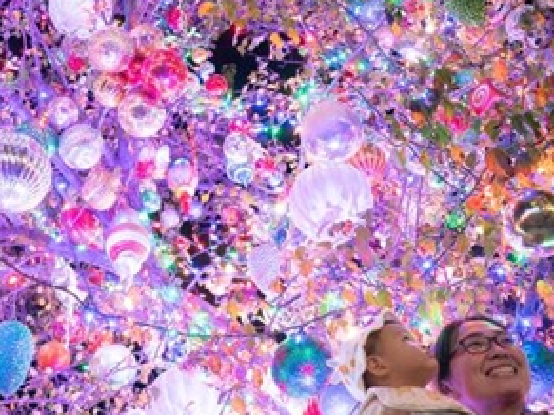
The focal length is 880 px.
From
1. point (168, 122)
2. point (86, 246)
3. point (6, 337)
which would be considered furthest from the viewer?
point (168, 122)

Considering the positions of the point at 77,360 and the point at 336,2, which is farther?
the point at 77,360

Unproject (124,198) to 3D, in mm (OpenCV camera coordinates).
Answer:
(-1026, -54, 5884)

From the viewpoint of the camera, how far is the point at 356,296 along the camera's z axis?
4.90 metres

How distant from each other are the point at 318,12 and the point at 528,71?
1556 mm

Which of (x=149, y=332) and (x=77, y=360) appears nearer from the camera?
(x=149, y=332)

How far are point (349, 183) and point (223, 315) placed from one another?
1501 mm

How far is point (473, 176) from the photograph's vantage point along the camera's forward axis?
4.82 meters

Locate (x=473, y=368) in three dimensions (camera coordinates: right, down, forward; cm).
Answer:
(54, 45, 249)

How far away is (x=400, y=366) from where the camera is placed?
253 centimetres

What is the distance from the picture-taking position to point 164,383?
5.00 metres

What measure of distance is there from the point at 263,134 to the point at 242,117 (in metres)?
0.28

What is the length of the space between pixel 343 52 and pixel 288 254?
5.42 feet

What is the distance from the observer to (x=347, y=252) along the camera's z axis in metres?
5.02

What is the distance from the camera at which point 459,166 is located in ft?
15.8

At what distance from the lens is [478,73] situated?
4.94m

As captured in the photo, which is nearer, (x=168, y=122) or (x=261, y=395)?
(x=261, y=395)

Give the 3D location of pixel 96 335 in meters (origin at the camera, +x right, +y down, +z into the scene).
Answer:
(-1.36, 0.97, 6.54)

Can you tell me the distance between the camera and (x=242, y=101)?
720cm

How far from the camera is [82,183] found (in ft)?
18.0

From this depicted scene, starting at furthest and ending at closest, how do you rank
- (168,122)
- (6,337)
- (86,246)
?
(168,122)
(86,246)
(6,337)

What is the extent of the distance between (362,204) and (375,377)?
1905 mm

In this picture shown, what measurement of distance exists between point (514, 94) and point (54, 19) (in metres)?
2.96
